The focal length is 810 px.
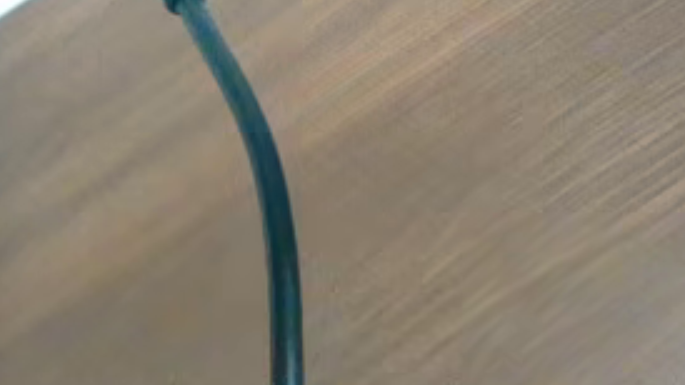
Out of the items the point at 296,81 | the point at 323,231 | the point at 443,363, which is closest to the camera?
the point at 443,363

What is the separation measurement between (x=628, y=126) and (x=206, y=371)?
18.6cm

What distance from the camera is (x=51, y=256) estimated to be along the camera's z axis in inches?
13.42

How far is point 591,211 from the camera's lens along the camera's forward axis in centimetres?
30.5

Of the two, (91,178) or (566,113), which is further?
(91,178)

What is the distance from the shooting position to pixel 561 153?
12.34 inches

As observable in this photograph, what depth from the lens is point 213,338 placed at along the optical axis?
31.7 cm

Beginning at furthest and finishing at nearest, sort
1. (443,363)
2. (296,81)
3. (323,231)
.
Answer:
1. (296,81)
2. (323,231)
3. (443,363)

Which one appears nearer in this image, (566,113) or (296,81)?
(566,113)

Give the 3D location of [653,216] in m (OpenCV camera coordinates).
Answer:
(0.112, 0.008, 0.300)

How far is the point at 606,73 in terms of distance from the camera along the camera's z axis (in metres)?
0.32

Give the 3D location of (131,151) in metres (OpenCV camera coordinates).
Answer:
(-0.092, -0.018, 0.349)

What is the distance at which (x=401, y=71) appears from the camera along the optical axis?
0.34m

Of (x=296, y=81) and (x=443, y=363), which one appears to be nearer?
(x=443, y=363)

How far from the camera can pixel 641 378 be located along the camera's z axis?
0.935 feet

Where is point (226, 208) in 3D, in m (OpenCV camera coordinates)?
(-0.048, 0.007, 0.332)

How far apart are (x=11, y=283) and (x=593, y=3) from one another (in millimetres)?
268

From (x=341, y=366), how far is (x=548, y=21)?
15.9 centimetres

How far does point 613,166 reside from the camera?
1.011ft

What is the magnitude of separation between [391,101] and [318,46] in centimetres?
4.2

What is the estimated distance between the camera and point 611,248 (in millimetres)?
300

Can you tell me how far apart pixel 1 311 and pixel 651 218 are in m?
0.26

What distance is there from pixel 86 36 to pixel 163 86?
0.05m
